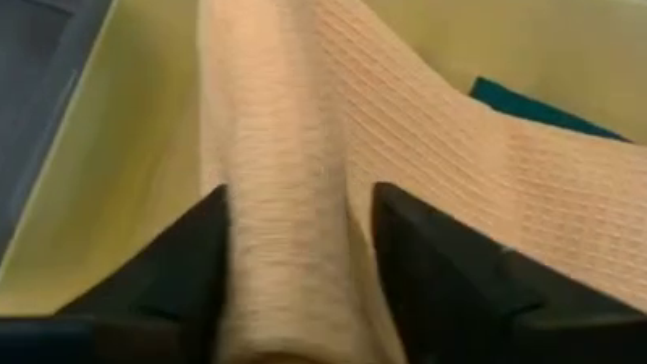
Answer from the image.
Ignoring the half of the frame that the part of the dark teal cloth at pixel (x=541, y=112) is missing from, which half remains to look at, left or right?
right
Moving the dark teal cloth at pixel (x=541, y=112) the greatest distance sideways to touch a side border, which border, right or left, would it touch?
left
